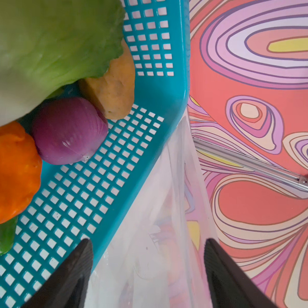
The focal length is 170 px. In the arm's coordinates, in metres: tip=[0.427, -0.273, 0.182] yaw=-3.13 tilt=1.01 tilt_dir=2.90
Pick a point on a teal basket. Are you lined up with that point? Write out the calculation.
Teal basket: pixel (71, 192)
Spot straight below the gripper: (34, 169)
Gap right in the picture ≈ 0.025 m
Gap up in the picture ≈ -0.058 m
Picture right, in the arm's axes = (cos(yaw), sin(yaw)) = (cos(-3.13), sin(-3.13)) = (-1.000, -0.012)
Picture up, in the arm's axes = (-sin(yaw), cos(yaw)) = (0.012, -1.000)
Move = gap right × picture right + gap up × picture up = 0.025 × (-1.000, -0.012) + (-0.058) × (0.012, -1.000) = (-0.026, 0.058) m
Target = tip + move = (0.427, -0.273) + (-0.026, 0.058) = (0.401, -0.215) m
Length of the move = √((-0.026)² + 0.058²) = 0.064 m
Lined up (within 0.02 m)? 0.064 ≥ 0.02, so no
